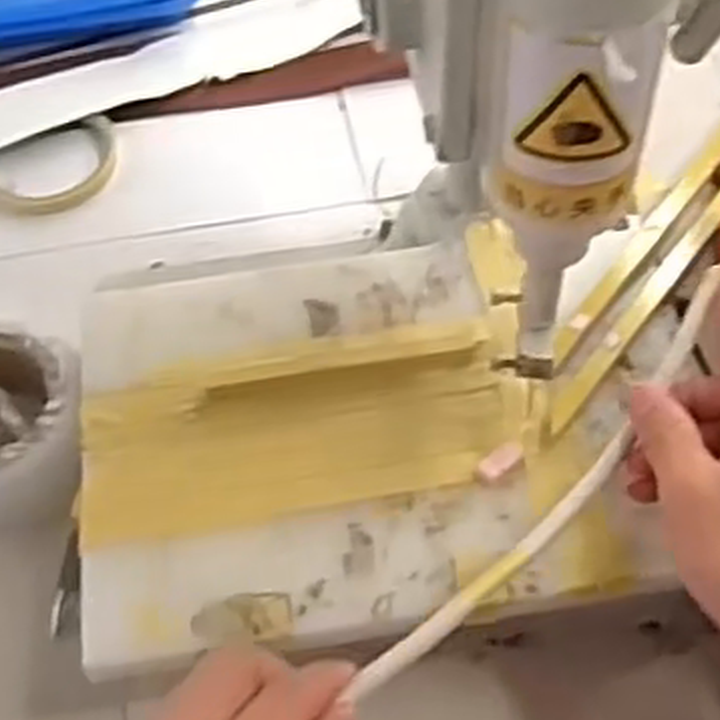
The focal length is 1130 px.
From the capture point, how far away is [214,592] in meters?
0.49

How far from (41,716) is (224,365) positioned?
18.0cm

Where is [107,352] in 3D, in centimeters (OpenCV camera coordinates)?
(-12.5, -0.4, 55.8)

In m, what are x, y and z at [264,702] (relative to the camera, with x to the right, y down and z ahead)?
(-0.033, 0.118, 0.394)

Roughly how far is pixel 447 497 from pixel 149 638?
143 mm

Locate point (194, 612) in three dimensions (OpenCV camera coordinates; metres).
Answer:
(-0.071, 0.108, 0.488)

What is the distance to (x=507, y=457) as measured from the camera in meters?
0.52

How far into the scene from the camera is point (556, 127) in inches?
14.63

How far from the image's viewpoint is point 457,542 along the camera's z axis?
1.629 feet

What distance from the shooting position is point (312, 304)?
1.875 ft

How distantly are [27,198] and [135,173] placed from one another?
2.71 inches

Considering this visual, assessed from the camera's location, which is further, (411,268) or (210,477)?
(411,268)

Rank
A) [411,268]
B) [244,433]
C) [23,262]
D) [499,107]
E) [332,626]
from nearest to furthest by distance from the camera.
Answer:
[499,107] → [332,626] → [244,433] → [411,268] → [23,262]

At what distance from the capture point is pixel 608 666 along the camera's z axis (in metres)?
0.53

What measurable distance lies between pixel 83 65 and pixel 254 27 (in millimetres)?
118

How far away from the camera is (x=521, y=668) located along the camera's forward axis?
1.733 ft

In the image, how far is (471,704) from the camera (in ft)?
1.71

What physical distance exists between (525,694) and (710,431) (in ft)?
0.48

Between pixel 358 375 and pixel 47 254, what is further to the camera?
pixel 47 254

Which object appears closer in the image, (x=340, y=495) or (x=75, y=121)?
(x=340, y=495)

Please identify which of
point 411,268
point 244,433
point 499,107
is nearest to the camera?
point 499,107

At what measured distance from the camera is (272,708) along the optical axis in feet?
1.28

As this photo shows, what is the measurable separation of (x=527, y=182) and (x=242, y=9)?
0.45 meters
